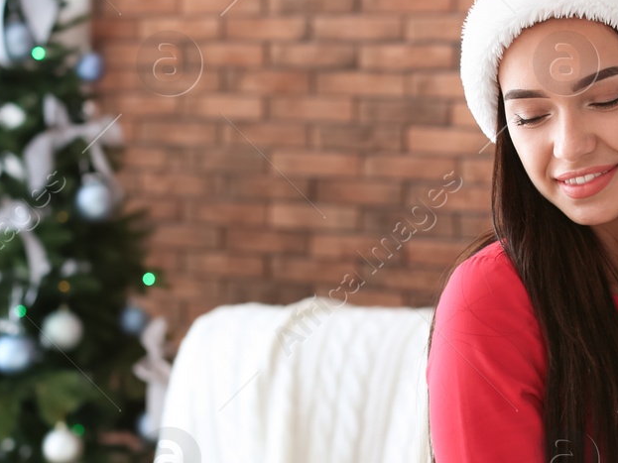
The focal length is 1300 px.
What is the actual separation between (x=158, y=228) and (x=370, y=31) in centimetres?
77

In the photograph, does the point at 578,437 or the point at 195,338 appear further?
the point at 195,338

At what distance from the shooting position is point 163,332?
2986mm

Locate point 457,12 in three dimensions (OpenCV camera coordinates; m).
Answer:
(0.37, -0.55, 3.26)

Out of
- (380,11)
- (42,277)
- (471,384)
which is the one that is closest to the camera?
(471,384)

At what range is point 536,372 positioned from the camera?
1192mm

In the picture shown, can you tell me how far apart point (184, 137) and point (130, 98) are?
23 cm

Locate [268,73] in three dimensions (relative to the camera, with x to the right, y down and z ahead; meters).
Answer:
(-0.11, -0.43, 3.57)

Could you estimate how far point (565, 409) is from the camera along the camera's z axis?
1177 mm

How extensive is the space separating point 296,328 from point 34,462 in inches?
26.2

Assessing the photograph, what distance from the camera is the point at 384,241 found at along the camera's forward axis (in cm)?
343

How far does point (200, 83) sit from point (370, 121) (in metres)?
0.56

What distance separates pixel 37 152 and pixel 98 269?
0.31 metres

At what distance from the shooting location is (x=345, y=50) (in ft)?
11.3

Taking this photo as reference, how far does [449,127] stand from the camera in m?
3.28

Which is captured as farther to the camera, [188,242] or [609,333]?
[188,242]

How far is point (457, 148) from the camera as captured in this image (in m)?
3.27

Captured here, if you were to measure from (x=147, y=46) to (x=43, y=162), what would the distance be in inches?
40.5

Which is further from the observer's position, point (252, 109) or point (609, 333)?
point (252, 109)

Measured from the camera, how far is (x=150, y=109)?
3.79m

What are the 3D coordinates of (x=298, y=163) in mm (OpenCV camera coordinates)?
(-29, -185, 3538)

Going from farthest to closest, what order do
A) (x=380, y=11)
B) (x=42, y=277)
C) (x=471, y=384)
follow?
(x=380, y=11)
(x=42, y=277)
(x=471, y=384)

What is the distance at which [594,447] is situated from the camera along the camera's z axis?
1.18m
